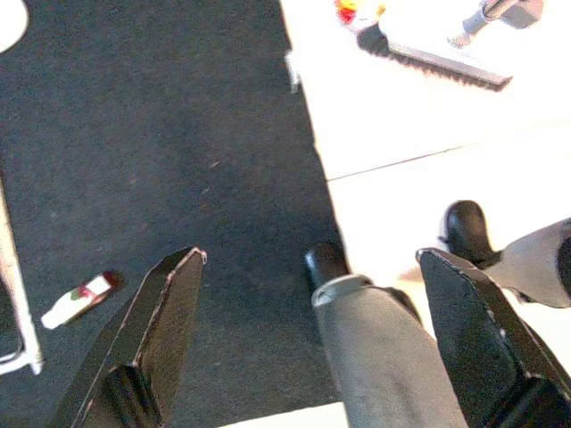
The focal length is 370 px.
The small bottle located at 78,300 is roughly 0.046 meters across.
